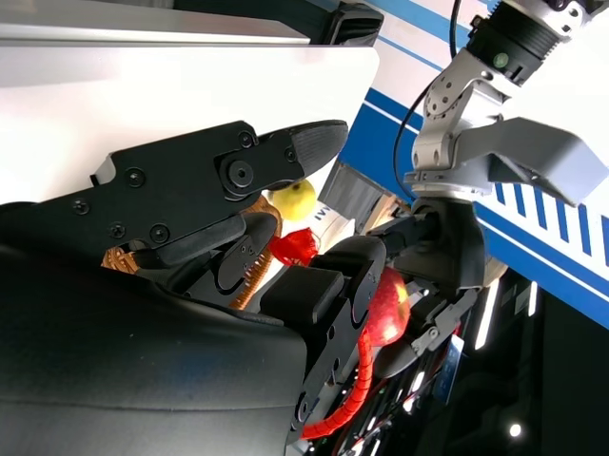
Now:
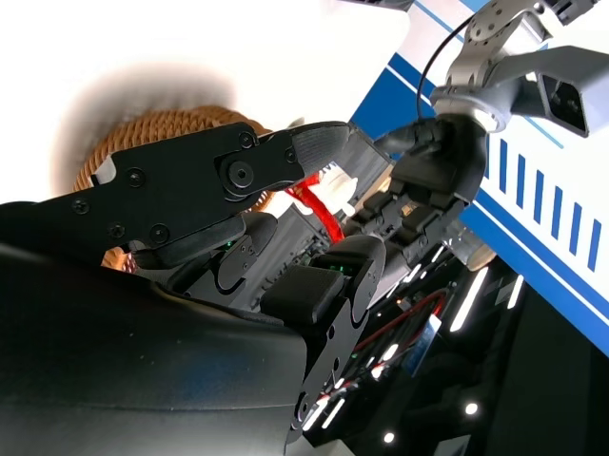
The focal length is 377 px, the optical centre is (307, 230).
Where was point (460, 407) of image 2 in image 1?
[502, 429]
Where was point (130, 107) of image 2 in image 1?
hidden
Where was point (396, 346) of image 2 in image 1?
[422, 374]
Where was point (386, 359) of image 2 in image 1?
[415, 390]
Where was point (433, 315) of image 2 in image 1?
[454, 336]
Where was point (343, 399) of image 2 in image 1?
[378, 440]
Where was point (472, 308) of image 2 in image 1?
[492, 321]
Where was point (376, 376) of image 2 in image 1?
[408, 410]
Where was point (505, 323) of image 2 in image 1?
[530, 331]
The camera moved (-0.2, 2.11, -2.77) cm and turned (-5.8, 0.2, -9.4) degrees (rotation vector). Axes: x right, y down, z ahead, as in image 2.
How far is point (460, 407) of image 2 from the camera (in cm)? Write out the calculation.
Match in image 1: (502, 429)
Lens distortion: small
With the camera's turn undone = (502, 429) rotated by (5.8, -0.2, 9.4) degrees = (460, 409)
Shift in y = 409 − 407 = 2 px, too small to triangulate
Depth ≈ 335.4 cm
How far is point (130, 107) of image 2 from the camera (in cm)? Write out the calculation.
Match in image 1: hidden, so can't triangulate
Depth ≈ 28.7 cm
